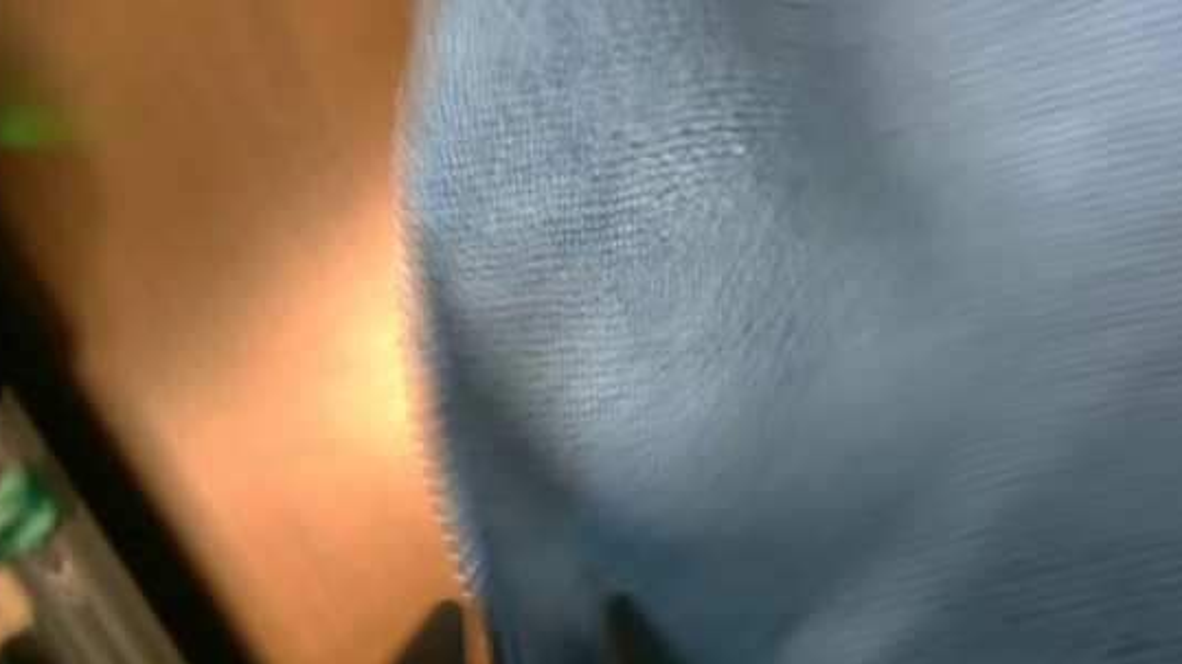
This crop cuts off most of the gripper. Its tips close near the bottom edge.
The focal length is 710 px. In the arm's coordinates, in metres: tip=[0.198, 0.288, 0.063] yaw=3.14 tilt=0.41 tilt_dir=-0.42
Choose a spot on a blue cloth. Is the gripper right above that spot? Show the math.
Blue cloth: at (823, 231)
Where the gripper would land: (619, 502)
Offset right in the picture ≈ 0.033 m
Offset up in the picture ≈ 0.053 m
Picture right, in the arm's axes = (cos(yaw), sin(yaw)) = (cos(3.14), sin(3.14)) = (-1.000, 0.002)
Picture up, in the arm's axes = (-sin(yaw), cos(yaw)) = (-0.002, -1.000)
Move = offset right × picture right + offset up × picture up = 0.033 × (-1.000, 0.002) + 0.053 × (-0.002, -1.000) = (-0.033, -0.053) m
New position = tip + move = (0.198, 0.288) + (-0.033, -0.053) = (0.165, 0.235) m
Distance to move = √((-0.033)² + (-0.053)²) = 0.062 m
Lined up (within 0.02 m)? 0.062 ≥ 0.02, so no
